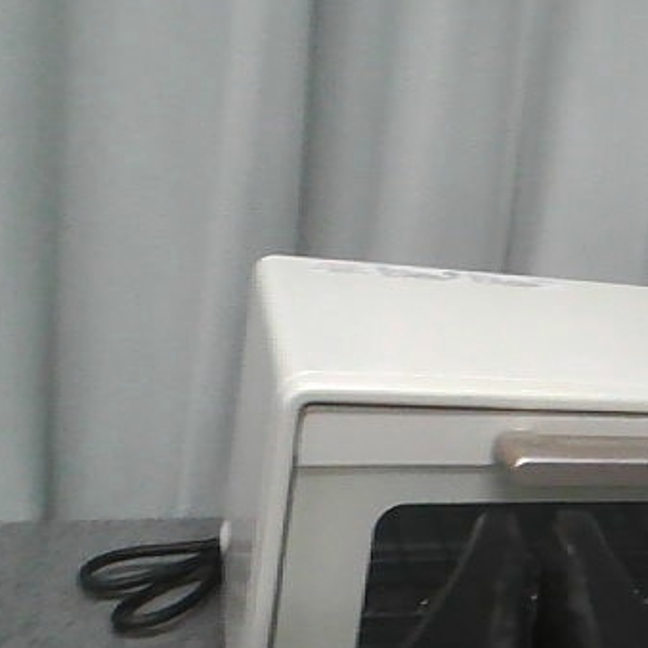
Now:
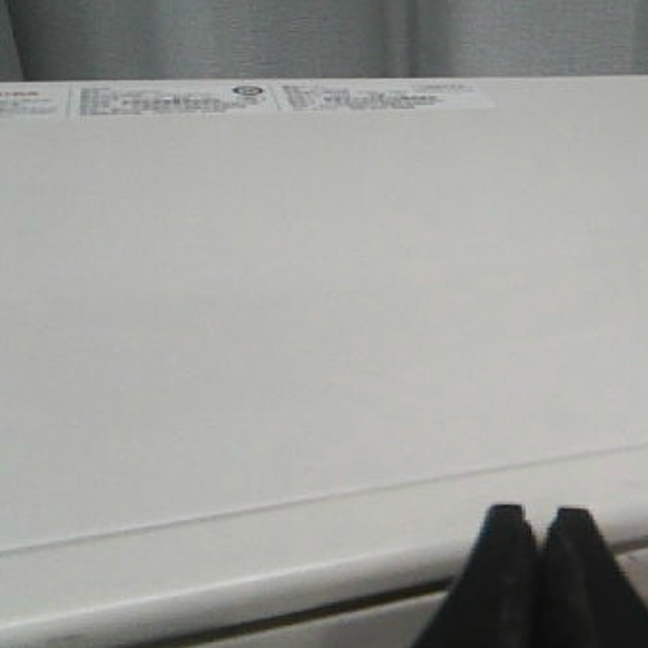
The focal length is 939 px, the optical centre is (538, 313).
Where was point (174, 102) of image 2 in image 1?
[421, 275]
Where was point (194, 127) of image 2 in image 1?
[435, 285]
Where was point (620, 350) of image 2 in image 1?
[635, 366]
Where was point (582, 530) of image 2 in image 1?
on the gripper
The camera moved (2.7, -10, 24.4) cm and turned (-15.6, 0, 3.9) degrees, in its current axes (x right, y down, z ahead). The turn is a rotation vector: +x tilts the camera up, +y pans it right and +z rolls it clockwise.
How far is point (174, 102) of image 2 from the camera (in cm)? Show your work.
In image 1: (421, 275)
Lens distortion: small
With the camera's turn undone = (421, 275) rotated by (15.6, 0, -3.9) degrees = (404, 18)
Shift in x = 404 - 174 = 230 px
Pixels from centre = 404 - 538 = -134 px
Depth = (focal length * move right - pixels from centre * move ahead) / shift = (939 * 2.7 - (-134) * 24.4) / 230 = (2535.3 - (-3269.6)) / 230 = 5804.9 / 230 = 25.2 cm
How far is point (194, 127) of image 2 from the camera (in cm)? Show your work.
In image 1: (435, 285)
Lens distortion: small
With the camera's turn undone = (435, 285) rotated by (15.6, 0, -3.9) degrees = (420, 28)
Shift in x = 420 - 194 = 226 px
Pixels from centre = 420 - 538 = -118 px
Depth = (focal length * move right - pixels from centre * move ahead) / shift = (939 * 2.7 - (-118) * 24.4) / 226 = (2535.3 - (-2879.2)) / 226 = 5414.5 / 226 = 24.0 cm
